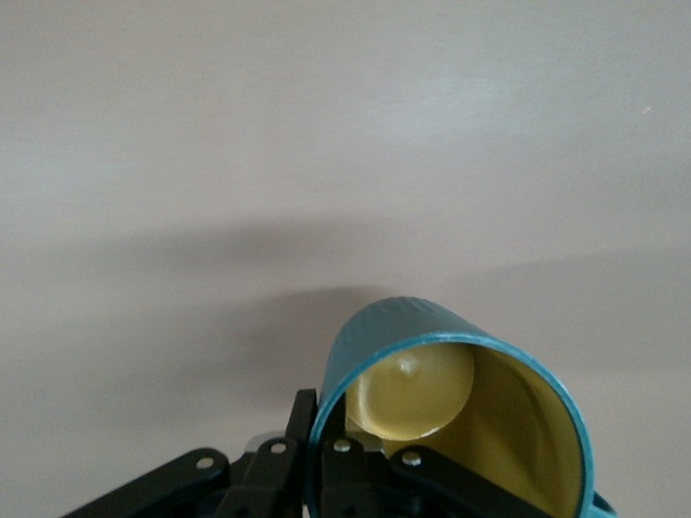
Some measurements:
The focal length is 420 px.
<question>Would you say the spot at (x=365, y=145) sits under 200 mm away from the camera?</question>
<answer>no</answer>
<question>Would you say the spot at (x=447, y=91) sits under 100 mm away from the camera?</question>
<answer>no</answer>
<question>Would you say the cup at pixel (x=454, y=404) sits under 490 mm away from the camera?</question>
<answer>yes</answer>
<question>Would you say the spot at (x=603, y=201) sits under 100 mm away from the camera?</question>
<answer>no</answer>
